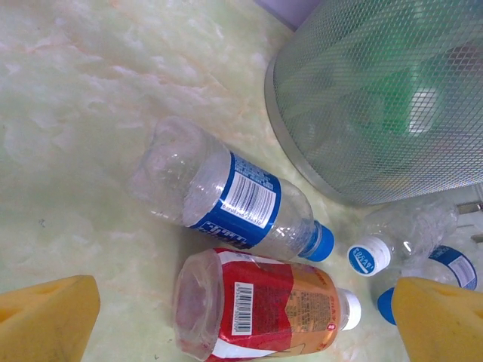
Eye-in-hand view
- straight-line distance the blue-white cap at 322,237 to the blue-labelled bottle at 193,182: 11 centimetres
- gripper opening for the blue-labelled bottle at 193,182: 5 centimetres
